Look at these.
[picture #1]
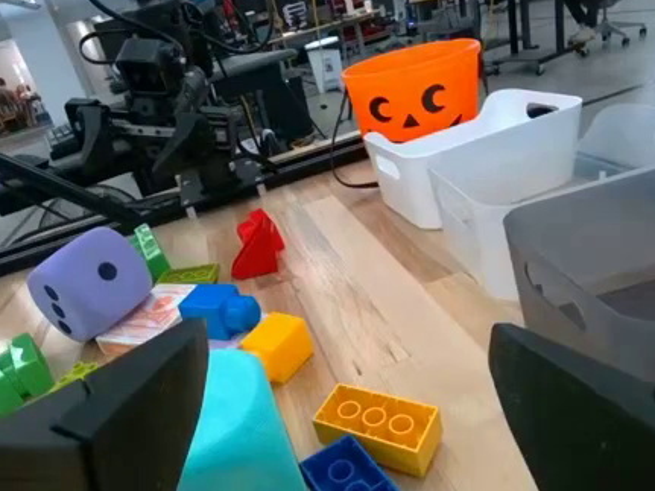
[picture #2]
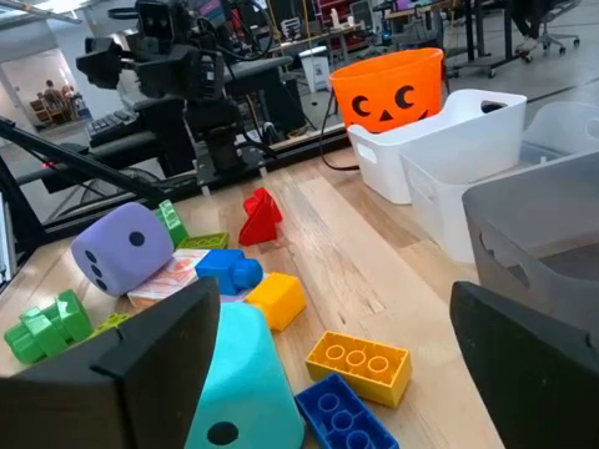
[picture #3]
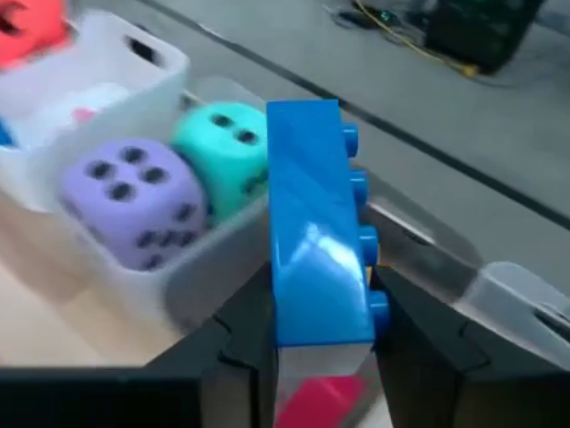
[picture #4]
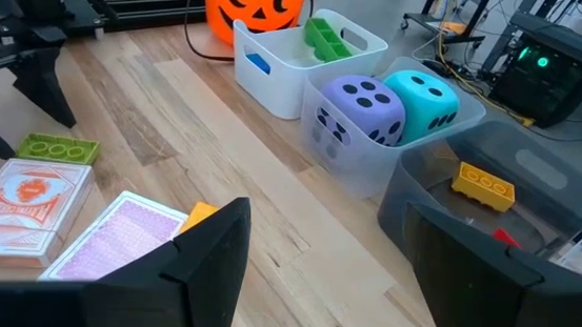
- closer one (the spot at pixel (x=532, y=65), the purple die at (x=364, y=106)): The purple die at (x=364, y=106).
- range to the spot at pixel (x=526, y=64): 94 inches.
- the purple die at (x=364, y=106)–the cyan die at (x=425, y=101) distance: 3 inches.
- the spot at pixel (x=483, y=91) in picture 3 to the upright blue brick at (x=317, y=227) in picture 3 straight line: 104 inches.
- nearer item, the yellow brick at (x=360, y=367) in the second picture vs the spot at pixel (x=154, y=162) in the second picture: The yellow brick at (x=360, y=367) in the second picture.
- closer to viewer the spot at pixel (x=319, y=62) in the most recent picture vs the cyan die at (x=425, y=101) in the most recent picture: The cyan die at (x=425, y=101) in the most recent picture.
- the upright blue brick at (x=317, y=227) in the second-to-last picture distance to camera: 4 inches.
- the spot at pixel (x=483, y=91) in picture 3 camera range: 94 inches.
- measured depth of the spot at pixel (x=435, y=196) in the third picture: 69 inches.
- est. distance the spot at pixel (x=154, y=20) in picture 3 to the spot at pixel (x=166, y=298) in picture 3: 99 inches.
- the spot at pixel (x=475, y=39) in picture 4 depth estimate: 122 inches.
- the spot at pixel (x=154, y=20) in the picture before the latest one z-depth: 94 inches.
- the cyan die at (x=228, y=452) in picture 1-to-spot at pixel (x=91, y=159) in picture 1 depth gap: 12 inches.
